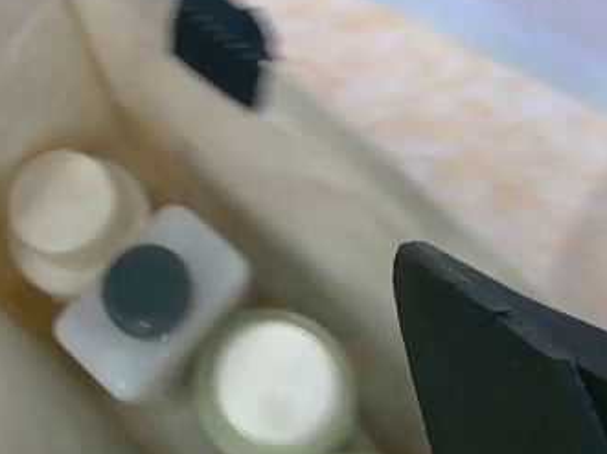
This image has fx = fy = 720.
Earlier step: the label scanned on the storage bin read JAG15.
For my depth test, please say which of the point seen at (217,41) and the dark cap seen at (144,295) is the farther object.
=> the dark cap
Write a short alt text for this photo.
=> Three capped containers sit in a beige holder beside a dark gripper.
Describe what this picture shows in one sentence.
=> A blurry close-up looks down into a beige, open-topped container holding three capped bottles or jars, with dark gripper parts at the right edge.
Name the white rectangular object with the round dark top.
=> A bottle with a dark cap
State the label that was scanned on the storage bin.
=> JAG15
